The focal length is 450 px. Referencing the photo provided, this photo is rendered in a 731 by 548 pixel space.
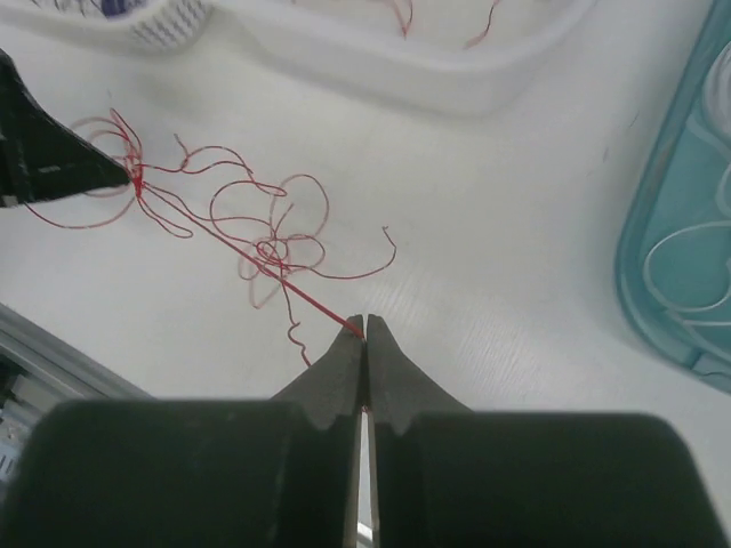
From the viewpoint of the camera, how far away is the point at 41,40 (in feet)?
1.722

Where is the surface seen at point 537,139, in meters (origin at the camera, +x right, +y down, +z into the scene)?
(0.162, -0.133, 0.421)

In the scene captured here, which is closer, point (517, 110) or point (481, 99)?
point (481, 99)

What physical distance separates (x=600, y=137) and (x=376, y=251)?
23.5 cm

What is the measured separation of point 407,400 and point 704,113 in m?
0.464

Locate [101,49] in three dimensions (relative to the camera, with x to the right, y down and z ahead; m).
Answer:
(-0.307, -0.266, 0.509)

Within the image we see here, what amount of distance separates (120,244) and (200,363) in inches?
6.34

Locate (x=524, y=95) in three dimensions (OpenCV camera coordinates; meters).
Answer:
(0.152, -0.178, 0.427)

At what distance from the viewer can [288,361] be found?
0.443m

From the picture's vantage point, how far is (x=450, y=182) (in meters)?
0.431

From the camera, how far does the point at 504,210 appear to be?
420mm

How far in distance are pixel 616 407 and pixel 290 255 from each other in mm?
333

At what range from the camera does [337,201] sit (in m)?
0.448

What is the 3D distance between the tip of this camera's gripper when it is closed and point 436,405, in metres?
0.117

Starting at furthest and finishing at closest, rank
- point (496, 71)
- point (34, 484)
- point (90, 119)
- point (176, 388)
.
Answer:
point (90, 119), point (176, 388), point (496, 71), point (34, 484)

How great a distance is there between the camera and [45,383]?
48.7 centimetres

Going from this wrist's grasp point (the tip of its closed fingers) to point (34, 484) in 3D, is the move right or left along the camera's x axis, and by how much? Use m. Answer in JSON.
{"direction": "left", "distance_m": 0.021}

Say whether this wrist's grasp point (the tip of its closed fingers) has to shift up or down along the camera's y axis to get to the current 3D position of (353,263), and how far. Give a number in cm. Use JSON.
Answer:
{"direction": "up", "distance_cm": 3.4}

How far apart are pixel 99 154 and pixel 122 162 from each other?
14.2 centimetres

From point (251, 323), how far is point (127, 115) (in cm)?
27.9

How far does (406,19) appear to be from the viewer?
448mm

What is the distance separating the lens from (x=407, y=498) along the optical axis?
0.042m

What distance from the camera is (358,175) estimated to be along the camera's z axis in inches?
17.58

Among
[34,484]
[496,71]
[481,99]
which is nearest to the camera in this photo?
[34,484]

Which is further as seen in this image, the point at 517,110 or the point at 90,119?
the point at 90,119

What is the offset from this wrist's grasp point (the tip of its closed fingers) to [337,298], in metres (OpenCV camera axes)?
(-0.028, 0.001, 0.290)

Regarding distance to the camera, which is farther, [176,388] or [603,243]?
[176,388]
